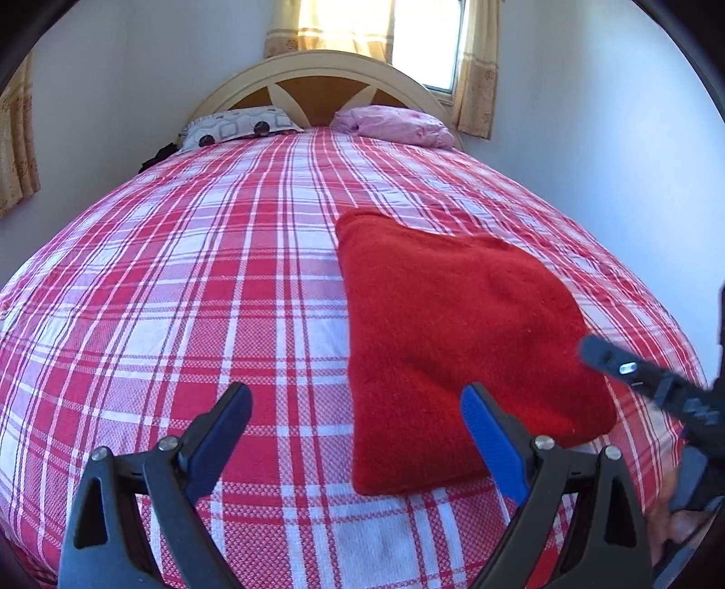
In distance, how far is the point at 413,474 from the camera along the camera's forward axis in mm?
117

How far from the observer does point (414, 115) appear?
1208mm

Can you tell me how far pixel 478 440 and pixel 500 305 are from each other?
0.114m

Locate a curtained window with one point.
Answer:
[385, 32]

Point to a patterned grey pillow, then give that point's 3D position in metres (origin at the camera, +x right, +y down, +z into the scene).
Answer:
(236, 127), at (-0.551, -0.850, 1.005)

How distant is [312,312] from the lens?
0.778 feet

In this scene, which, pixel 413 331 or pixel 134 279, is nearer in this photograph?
pixel 413 331

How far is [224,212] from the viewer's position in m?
0.379

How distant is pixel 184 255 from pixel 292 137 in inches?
39.53

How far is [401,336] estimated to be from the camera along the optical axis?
0.154 meters

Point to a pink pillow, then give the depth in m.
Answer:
(399, 124), 1.103 m

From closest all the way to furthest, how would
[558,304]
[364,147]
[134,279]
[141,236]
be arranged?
[558,304] → [134,279] → [141,236] → [364,147]

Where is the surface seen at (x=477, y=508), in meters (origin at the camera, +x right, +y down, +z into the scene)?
(0.072, 0.116, 0.119)

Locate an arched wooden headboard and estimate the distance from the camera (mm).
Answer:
[316,86], 1249 mm

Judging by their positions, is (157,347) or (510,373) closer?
(510,373)

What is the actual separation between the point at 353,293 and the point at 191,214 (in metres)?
0.348

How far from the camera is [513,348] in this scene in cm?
14.9

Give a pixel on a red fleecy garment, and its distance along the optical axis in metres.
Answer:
(458, 344), 0.153 metres

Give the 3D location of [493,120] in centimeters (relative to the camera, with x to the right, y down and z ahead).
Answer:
(97.9, -132.8, 143.2)

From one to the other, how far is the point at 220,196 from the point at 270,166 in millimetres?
235

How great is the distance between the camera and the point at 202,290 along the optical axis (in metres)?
0.245

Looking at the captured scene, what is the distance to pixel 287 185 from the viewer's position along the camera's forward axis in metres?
0.479
